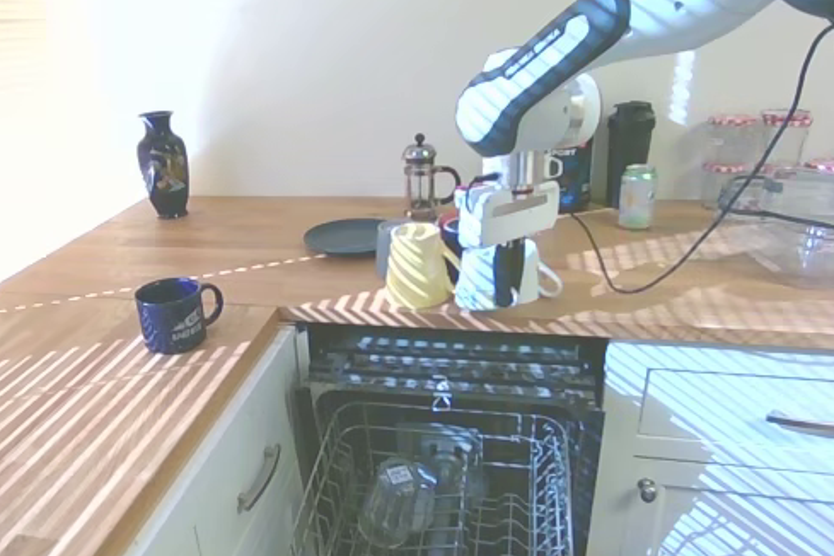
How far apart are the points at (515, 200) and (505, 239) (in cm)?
5.6
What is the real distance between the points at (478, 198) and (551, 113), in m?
0.145
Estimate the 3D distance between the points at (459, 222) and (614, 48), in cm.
31.3
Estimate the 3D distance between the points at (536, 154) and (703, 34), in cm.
29.6
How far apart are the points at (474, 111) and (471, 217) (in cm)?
15.7
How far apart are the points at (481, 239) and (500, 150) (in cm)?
14.2
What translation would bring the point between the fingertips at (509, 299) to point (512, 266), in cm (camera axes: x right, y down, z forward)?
-0.3, -4.7, -2.7
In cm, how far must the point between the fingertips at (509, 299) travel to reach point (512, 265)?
5.7
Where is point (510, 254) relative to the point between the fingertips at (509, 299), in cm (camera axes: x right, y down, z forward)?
-0.7, -6.4, -3.5
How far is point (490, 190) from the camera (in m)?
0.897
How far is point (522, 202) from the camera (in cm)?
94.9
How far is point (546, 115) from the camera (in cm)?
78.4
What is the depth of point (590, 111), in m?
0.803
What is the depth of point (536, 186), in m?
0.953
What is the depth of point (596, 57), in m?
0.658
